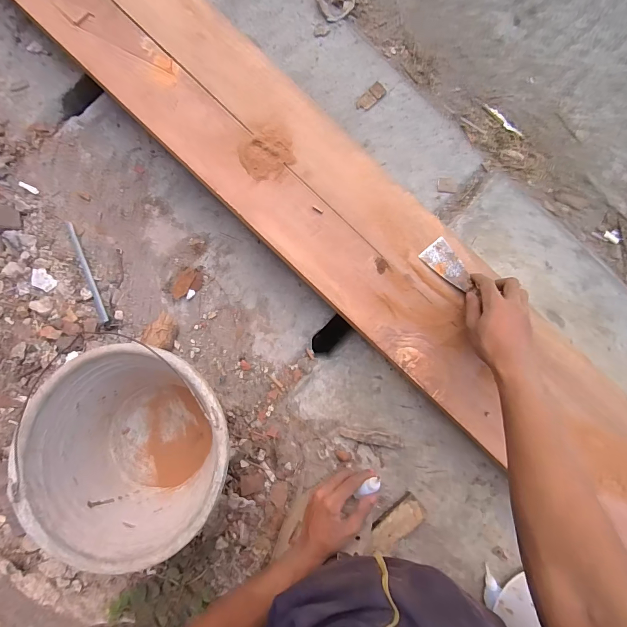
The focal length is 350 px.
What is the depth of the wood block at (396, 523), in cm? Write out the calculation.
Edges: (367, 551), (420, 503)
Real size ≈ 11.9 cm
Apparent size = √((420 - 367)² + (551 - 503)²) = 72 px
Depth = focal length · real size / apparent size = 350 · 11.9 / 72 = 57.8 cm
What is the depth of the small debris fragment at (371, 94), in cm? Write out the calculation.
Edges: (357, 108), (383, 85)
Real size ≈ 6.2 cm
Apparent size = √((383 - 357)² + (108 - 85)²) = 35 px
Depth = focal length · real size / apparent size = 350 · 6.2 / 35 = 62.0 cm
